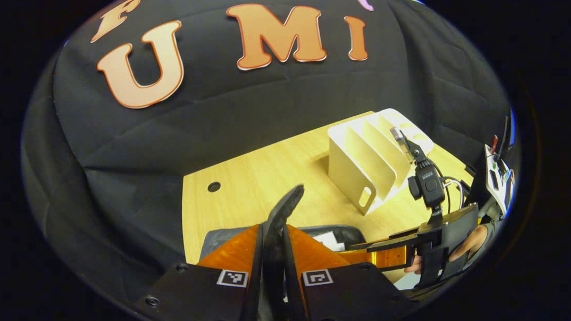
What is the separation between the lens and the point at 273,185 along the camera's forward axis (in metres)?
0.59

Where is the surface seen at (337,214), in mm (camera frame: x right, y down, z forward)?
(159, 183, 459)

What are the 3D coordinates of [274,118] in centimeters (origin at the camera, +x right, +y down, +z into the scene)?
(-4.5, -20.6, 69.8)

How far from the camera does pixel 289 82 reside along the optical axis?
599 millimetres

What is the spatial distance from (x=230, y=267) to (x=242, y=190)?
52.5 centimetres

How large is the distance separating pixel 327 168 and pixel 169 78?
681 mm

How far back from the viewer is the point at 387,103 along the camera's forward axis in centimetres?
100.5

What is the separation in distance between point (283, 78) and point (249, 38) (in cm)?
22.5

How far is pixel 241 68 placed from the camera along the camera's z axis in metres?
0.48

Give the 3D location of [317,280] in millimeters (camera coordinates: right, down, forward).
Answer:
(18, 66, 60)

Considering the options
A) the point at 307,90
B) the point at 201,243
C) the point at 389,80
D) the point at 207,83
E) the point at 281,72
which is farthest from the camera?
the point at 389,80

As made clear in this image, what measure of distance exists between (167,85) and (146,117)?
160 millimetres

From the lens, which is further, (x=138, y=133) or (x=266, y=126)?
(x=266, y=126)

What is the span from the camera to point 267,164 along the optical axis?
684mm

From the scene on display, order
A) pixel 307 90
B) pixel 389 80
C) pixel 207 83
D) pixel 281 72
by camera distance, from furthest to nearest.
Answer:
1. pixel 389 80
2. pixel 307 90
3. pixel 281 72
4. pixel 207 83

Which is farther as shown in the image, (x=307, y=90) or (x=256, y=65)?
(x=307, y=90)

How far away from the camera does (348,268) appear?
6.7 cm

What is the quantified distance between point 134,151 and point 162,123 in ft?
0.66

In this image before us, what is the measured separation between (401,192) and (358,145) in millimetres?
255

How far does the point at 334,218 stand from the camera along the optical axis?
0.45m

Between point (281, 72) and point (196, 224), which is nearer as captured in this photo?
point (196, 224)

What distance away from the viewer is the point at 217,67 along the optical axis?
440mm

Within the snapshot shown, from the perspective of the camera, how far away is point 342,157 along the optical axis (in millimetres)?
456
